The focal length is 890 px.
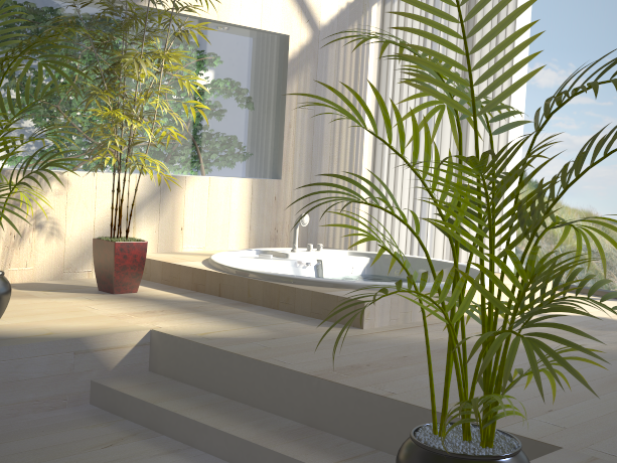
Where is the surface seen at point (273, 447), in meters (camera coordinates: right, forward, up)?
(-0.11, 2.78, -0.67)

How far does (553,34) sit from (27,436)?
43.7 feet

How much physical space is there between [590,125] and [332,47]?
9677mm

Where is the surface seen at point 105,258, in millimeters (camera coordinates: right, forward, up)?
(-1019, 4474, -133)

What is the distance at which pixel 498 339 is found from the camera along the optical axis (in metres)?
1.49

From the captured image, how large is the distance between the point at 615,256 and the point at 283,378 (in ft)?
42.2

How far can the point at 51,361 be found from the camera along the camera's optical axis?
131 inches

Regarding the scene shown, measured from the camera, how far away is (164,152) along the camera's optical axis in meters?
5.35

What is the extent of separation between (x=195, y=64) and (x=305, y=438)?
10.3 feet

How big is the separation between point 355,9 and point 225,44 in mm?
1230

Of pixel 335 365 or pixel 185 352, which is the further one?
pixel 185 352

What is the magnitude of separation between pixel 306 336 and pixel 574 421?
131 cm

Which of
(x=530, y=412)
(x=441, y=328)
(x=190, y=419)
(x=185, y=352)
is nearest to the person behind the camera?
(x=530, y=412)

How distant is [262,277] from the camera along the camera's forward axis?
4406 mm

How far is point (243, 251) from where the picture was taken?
17.7 ft

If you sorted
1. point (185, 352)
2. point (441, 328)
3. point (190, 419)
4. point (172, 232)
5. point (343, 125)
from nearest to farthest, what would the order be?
point (190, 419)
point (185, 352)
point (441, 328)
point (172, 232)
point (343, 125)

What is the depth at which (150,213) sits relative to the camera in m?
5.26

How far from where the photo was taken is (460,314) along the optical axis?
5.39ft

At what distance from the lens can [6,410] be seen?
322 centimetres

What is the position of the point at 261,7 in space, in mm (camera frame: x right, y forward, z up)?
(-306, 5725, 1451)

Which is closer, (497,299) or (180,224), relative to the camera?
(497,299)

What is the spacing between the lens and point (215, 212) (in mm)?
5620
